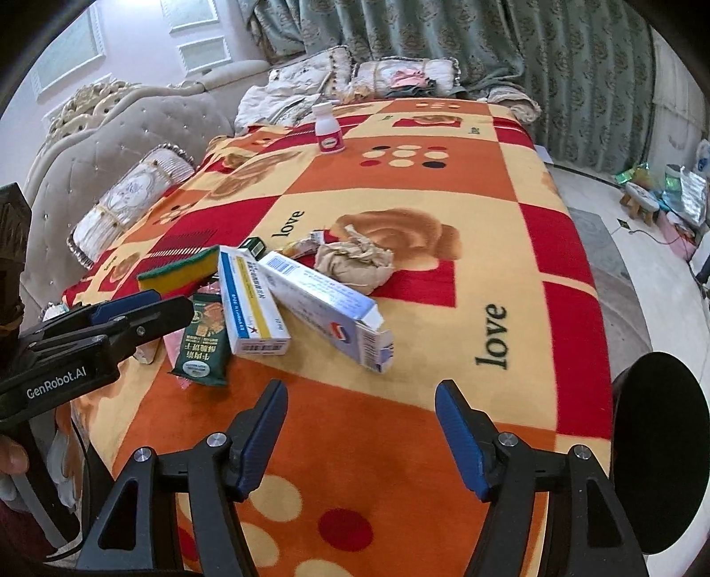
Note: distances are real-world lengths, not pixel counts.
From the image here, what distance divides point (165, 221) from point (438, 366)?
2.516ft

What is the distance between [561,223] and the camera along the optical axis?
239 mm

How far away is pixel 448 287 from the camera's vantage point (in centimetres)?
21.4

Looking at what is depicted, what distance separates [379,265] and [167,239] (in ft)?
1.349

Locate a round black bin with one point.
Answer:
[657, 448]

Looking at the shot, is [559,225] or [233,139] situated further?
[233,139]

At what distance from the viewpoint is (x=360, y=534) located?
0.120 metres

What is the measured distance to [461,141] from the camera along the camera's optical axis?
0.413 m

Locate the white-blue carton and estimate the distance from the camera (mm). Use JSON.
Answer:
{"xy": [329, 306], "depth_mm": 166}

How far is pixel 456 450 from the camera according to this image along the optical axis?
0.283 feet

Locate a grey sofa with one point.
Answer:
(111, 147)

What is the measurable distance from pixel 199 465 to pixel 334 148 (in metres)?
0.531

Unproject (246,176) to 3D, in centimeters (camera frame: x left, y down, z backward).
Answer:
(22.7, -28.7, -47.9)

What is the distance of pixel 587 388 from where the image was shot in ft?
0.453

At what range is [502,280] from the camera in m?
0.208

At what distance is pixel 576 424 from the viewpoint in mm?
127

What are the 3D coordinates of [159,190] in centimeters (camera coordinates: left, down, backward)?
(76.3, -48.4, -77.3)

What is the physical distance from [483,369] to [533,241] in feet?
0.514

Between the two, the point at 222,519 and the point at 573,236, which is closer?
the point at 222,519

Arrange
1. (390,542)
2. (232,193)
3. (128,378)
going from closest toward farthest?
1. (390,542)
2. (128,378)
3. (232,193)
